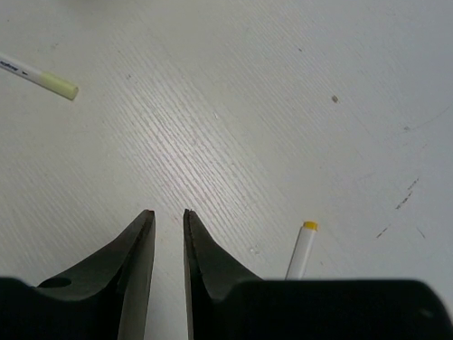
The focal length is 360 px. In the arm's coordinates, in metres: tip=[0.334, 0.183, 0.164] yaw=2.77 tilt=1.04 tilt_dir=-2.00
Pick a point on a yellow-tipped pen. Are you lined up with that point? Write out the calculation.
Yellow-tipped pen: pixel (301, 251)
Going straight down, the gripper lands at: (159, 226)
Error right in the image ≈ 0.121 m
Error up in the image ≈ -0.021 m
Image right, in the arm's axes = (cos(yaw), sin(yaw)) = (cos(2.77), sin(2.77)) = (-0.932, 0.363)
Image up, in the arm's axes = (-sin(yaw), cos(yaw)) = (-0.363, -0.932)
Move = error right × image right + error up × image up = 0.121 × (-0.932, 0.363) + (-0.021) × (-0.363, -0.932) = (-0.105, 0.063) m
Target = tip + move = (0.334, 0.183) + (-0.105, 0.063) = (0.229, 0.246) m
Distance to move = √((-0.105)² + 0.063²) = 0.122 m
Lined up (within 0.02 m)? 0.122 ≥ 0.02, so no
